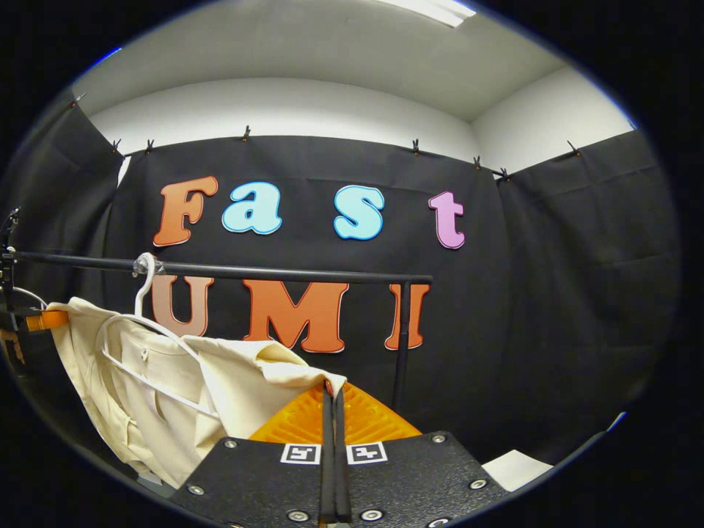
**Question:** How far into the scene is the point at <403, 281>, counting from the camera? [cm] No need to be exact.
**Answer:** 42 centimeters.

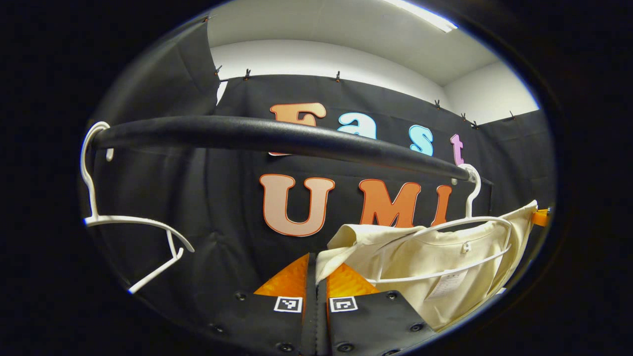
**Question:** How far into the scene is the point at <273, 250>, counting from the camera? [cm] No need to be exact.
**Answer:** 67 centimeters.

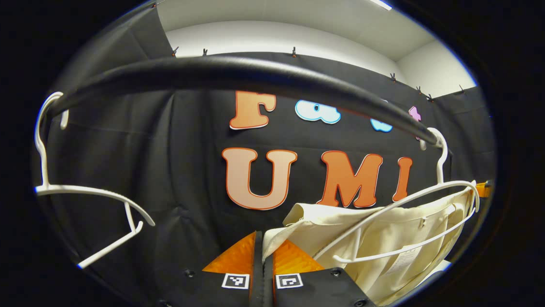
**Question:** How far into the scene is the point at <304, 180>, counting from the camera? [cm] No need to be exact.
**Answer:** 67 centimeters.

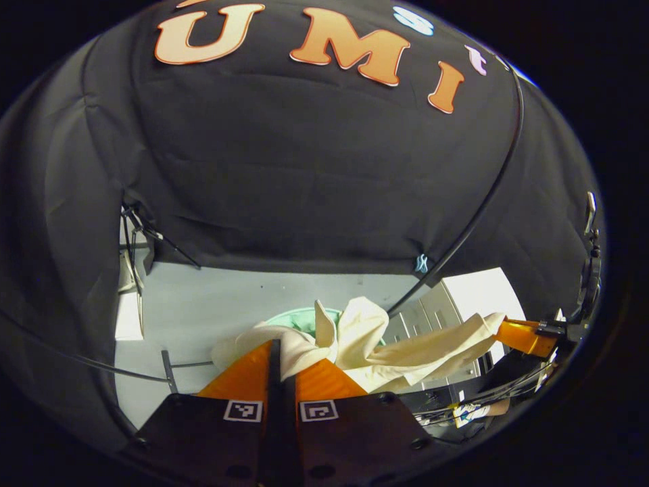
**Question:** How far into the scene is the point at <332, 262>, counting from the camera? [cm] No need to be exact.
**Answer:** 117 centimeters.

